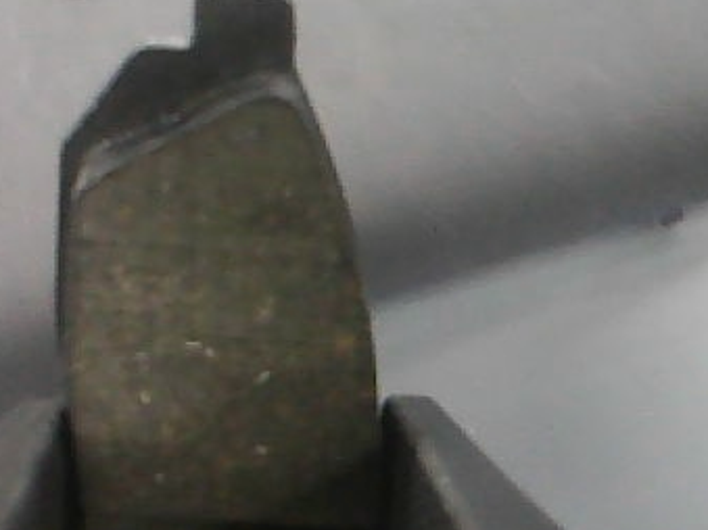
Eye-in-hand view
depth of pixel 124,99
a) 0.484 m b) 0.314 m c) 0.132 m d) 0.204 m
d
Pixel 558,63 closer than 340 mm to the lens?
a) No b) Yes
a
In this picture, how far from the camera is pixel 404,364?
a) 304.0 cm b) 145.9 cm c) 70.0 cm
b
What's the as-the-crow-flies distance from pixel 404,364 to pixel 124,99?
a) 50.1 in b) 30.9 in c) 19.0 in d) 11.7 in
a
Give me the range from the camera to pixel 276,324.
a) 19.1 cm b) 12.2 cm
b
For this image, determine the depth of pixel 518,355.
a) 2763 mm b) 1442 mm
b
